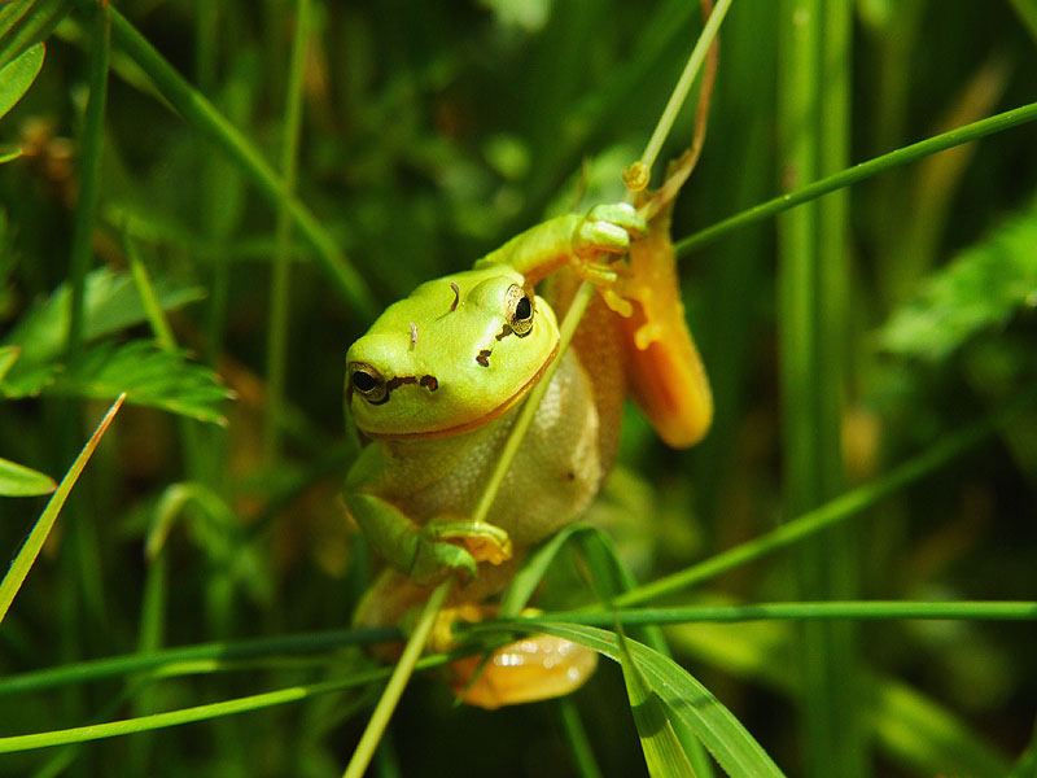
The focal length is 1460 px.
Range to the tree frog located at column 473, row 406?
Answer: roughly 105 millimeters
